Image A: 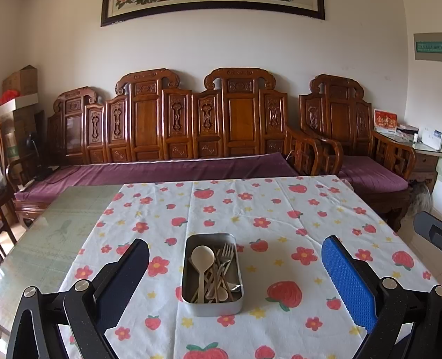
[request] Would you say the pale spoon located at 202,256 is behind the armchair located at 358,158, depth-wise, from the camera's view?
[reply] No.
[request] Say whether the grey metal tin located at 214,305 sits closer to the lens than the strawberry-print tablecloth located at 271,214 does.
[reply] Yes.
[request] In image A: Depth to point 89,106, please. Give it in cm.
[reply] 145.5 centimeters.
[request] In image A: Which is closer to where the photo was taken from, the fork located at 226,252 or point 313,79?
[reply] The fork located at 226,252.
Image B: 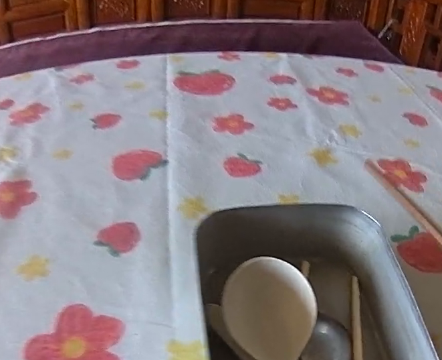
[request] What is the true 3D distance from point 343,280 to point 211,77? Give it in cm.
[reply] 35.6 centimeters.
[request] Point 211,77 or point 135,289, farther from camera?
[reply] Point 211,77.
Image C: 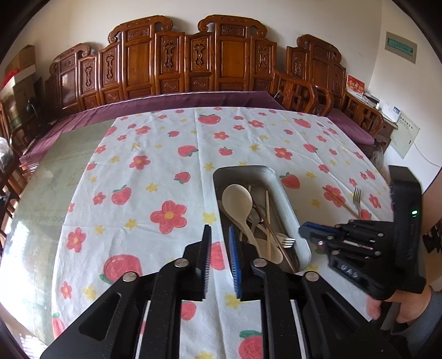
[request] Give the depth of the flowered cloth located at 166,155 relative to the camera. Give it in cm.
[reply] 41.2 centimeters.
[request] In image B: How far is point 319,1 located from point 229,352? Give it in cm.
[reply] 120.0 centimeters.
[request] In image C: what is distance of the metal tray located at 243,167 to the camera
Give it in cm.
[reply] 32.1 centimeters.
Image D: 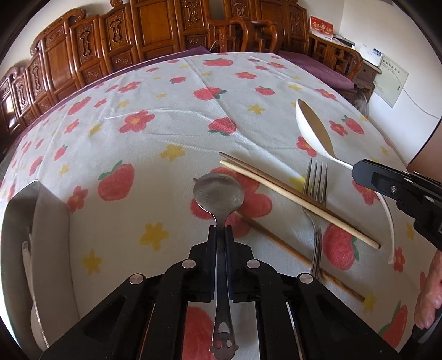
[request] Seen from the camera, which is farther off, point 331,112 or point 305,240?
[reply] Point 331,112.
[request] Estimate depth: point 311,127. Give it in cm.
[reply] 11.4 centimeters.
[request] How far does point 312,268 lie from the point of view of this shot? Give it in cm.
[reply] 11.5 centimeters.
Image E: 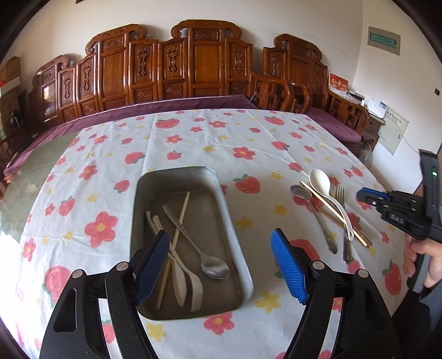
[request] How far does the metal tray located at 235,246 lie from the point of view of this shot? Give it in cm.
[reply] 19.2 centimeters.
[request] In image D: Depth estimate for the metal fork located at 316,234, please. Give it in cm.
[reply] 13.1 centimeters.
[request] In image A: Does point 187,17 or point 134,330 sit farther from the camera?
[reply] Point 187,17.
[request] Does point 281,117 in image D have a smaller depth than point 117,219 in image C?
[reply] Yes.
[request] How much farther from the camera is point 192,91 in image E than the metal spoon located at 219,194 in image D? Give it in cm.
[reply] 93.6 centimeters.
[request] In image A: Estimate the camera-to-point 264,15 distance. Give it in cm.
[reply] 125.0 centimeters.
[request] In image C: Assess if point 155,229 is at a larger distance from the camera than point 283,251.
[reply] Yes.
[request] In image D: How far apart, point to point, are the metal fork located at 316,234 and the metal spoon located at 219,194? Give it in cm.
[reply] 9.5 centimeters.
